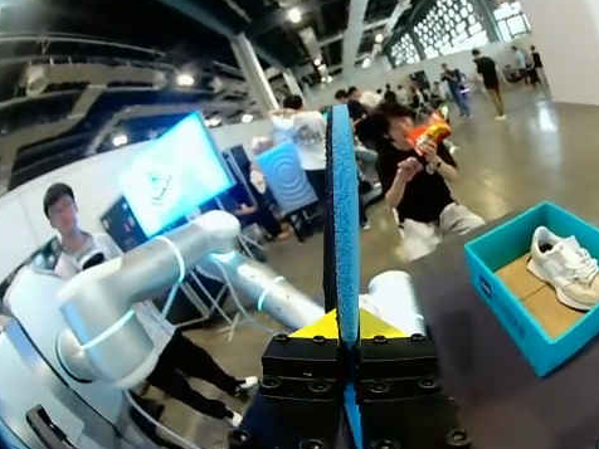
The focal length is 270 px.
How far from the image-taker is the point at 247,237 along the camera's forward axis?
4.040 m

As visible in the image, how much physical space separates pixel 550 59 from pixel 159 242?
6508 mm

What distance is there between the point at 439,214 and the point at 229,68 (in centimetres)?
694.7

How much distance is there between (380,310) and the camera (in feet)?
1.582

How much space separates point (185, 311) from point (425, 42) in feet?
27.015

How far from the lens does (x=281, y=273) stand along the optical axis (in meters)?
3.166

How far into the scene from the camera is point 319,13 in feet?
17.940

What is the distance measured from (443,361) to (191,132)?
199.4 cm

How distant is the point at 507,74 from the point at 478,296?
7.314m

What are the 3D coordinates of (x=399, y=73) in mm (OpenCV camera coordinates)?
(2468, -3984, 5766)

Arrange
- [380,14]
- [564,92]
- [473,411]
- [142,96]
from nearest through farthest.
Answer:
[473,411] < [564,92] < [142,96] < [380,14]

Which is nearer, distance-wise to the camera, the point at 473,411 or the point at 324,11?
the point at 473,411

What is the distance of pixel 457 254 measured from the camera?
2.461 ft

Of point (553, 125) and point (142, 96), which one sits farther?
point (142, 96)

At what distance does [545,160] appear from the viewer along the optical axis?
6.631 ft

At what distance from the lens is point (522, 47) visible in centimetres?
361.3

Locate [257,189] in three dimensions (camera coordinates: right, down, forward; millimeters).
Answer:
(-809, -654, 4959)

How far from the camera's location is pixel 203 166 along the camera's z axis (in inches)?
74.12

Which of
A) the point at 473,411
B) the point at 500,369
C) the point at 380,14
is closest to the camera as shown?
the point at 473,411

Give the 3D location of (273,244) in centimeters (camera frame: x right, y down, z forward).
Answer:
(-41.6, 32.0, 421.9)

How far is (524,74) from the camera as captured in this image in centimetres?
405.6

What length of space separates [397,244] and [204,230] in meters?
2.167
